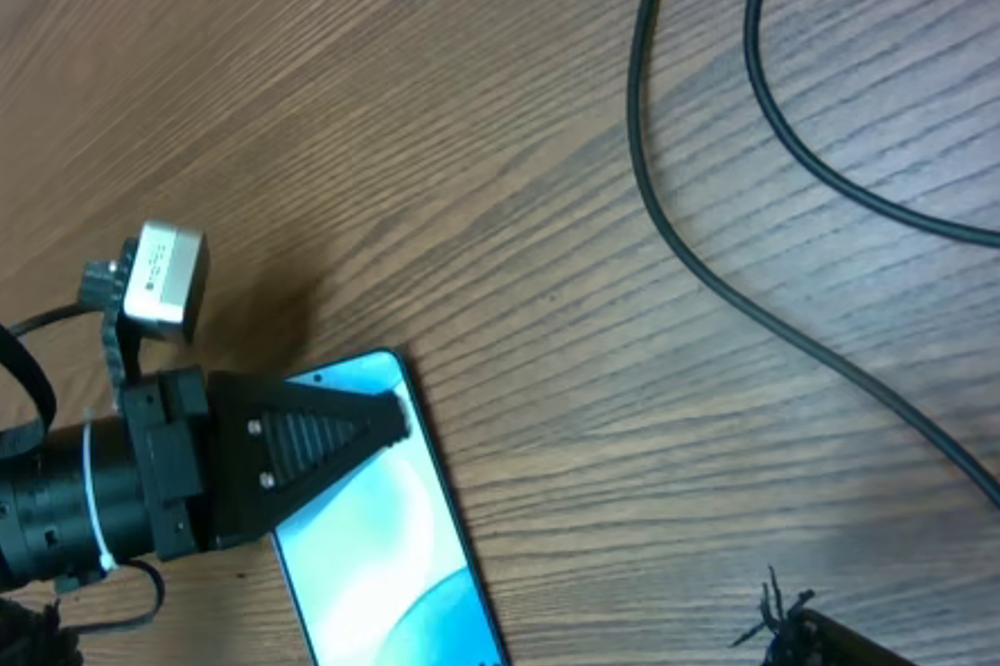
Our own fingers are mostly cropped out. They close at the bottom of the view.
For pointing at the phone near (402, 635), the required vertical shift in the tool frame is down.
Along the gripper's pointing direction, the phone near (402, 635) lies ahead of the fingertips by 17.2 centimetres.
